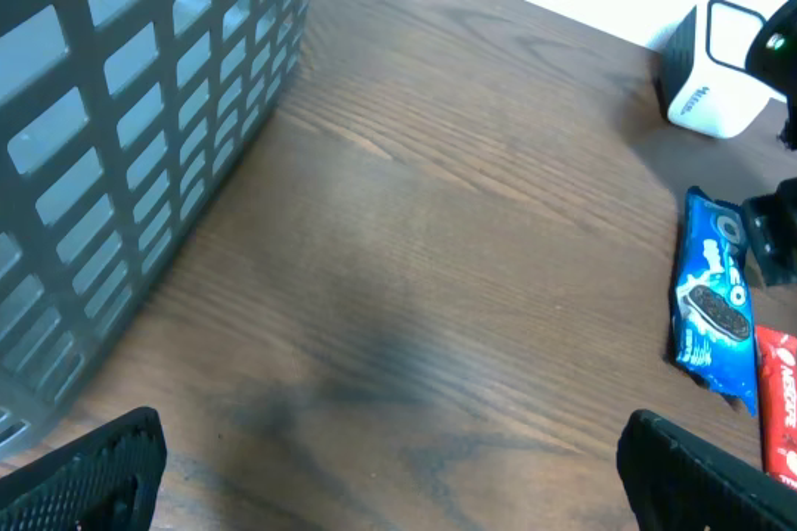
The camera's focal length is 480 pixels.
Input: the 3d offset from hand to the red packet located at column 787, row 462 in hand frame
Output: I'd say 25.8 cm right, 17.6 cm down and 14.9 cm forward.
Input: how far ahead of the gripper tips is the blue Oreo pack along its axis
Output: About 20.6 cm along the axis.
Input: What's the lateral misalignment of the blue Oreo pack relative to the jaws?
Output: Close to 22.9 cm right.
